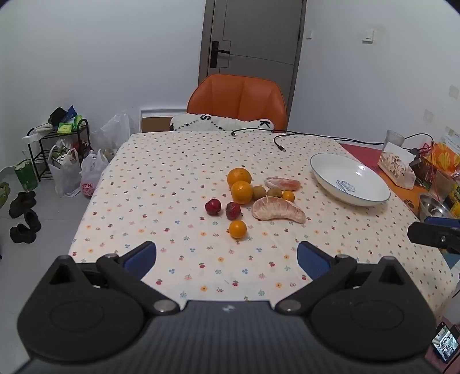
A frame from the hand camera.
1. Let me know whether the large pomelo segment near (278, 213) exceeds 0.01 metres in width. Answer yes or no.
Yes.
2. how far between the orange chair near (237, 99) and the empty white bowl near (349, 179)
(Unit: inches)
About 29.1 inches.
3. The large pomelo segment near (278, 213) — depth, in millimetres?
About 336 millimetres.
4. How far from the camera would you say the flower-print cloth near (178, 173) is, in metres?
About 0.430 metres.
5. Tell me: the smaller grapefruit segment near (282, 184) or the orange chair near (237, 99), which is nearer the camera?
The smaller grapefruit segment.
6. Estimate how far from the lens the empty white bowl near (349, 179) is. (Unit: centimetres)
About 47.4 centimetres.
